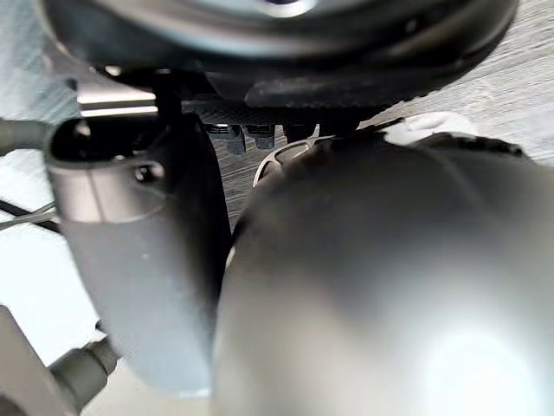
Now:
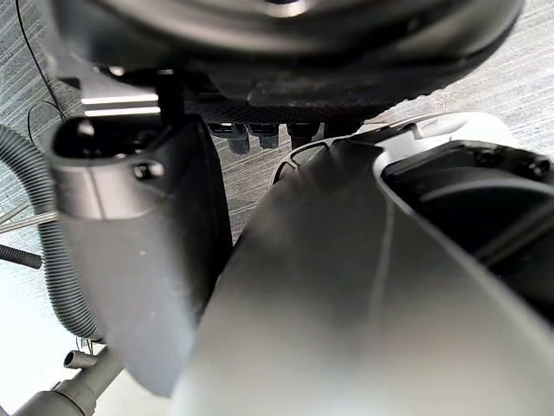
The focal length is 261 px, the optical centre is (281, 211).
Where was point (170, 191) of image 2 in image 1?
on the gripper
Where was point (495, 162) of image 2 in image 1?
on the gripper
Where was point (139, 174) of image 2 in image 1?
on the gripper
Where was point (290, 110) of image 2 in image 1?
on the gripper
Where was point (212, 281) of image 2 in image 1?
on the gripper
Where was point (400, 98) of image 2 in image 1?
on the gripper
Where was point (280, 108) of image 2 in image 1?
on the gripper
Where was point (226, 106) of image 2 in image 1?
on the gripper
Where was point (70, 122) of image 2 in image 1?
on the gripper
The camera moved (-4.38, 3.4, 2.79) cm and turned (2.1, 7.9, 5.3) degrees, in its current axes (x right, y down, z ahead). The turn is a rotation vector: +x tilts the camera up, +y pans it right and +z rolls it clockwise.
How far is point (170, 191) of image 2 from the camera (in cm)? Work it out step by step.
Same point in image 1: it moves with the camera, so can't triangulate
Depth ≈ 5.0 cm
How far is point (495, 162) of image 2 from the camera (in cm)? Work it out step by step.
Same point in image 1: it moves with the camera, so can't triangulate
Depth ≈ 7.7 cm
